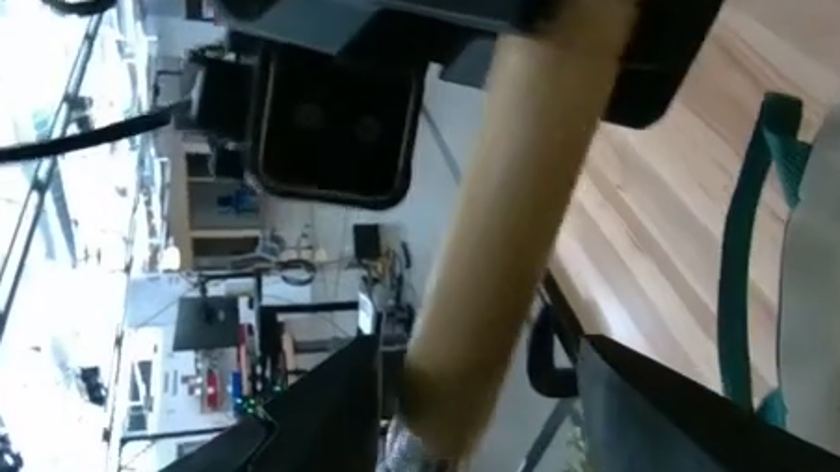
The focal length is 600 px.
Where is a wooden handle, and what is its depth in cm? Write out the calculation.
Pixel: (554, 71)
Edge pixels: (472, 159), (570, 195)
Size in the image = √((570 - 472)² + (195 - 159)²) = 104 px
True size ≈ 1.5 cm
Distance = focal length × true size / size in the image = 600 × 1.5 / 104 = 8.7 cm
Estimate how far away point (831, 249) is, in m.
0.222
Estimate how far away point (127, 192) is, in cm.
429.2
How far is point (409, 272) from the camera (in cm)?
379.6
